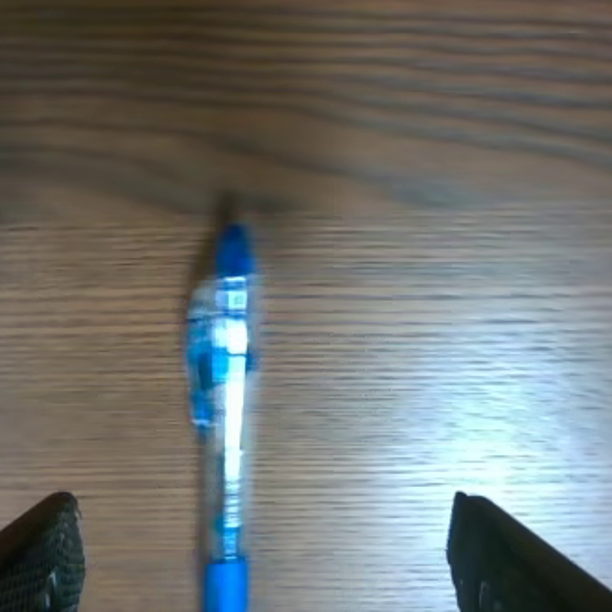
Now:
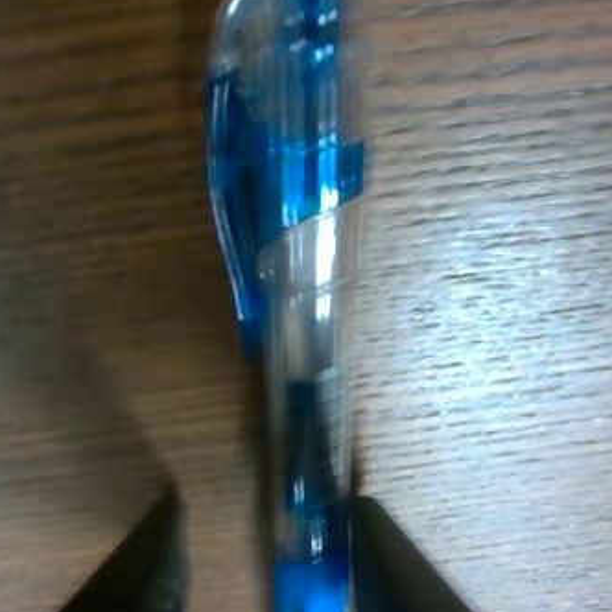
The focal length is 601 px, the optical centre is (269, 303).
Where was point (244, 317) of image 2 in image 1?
[197, 421]
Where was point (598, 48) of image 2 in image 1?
[366, 317]
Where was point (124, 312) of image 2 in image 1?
[139, 411]
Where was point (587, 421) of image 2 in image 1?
[389, 502]
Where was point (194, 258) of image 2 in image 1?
[176, 389]
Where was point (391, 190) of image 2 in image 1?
[273, 368]
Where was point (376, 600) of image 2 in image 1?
on the gripper
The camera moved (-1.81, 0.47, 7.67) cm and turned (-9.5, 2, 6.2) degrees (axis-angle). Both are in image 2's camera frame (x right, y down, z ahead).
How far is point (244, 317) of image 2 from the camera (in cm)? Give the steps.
Match in image 1: (197, 421)
Lens distortion: small
With the camera's turn undone = (197, 421) rotated by (9.5, -2, -6.2) degrees = (185, 328)
Disparity in x = 185 − 244 = -59 px
Pixels from centre = 185 − 269 = -84 px
Depth = (focal length × move right − pixels from centre × move ahead) ÷ disparity = (601 × (-1.81) − (-84) × 7.67) ÷ (-59) = (-1087.81 − (-644.28)) ÷ (-59) = -443.53 ÷ (-59) = 7.5 cm
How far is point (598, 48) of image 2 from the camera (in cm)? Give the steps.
Match in image 1: (366, 317)
Lens distortion: small
With the camera's turn undone = (366, 317) rotated by (9.5, -2, -6.2) degrees = (341, 208)
Disparity in x = 341 − 598 = -257 px
Pixels from centre = 341 − 269 = 72 px
Depth = (focal length × move right − pixels from centre × move ahead) ÷ disparity = (601 × (-1.81) − 72 × 7.67) ÷ (-257) = (-1087.81 − 552.24) ÷ (-257) = -1640.05 ÷ (-257) = 6.4 cm
